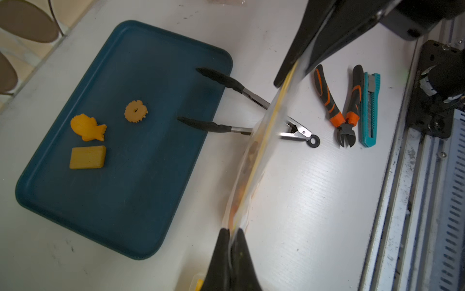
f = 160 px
To move the orange fish-shaped cookie at <86, 127> farther from the frame's centre, would a right or left pan of the camera help?
a: right
b: left
a
If you read the photo like a line of Hebrew text, does the orange frilled round cookie at <136, 111> come after or before the middle?
a: after
b: before
a
With scissors working up from the picture's bottom, which of the yellower rectangular block cookie at <87, 157> or the orange frilled round cookie at <136, 111> do they reach first?
a: the yellower rectangular block cookie
b: the orange frilled round cookie
a
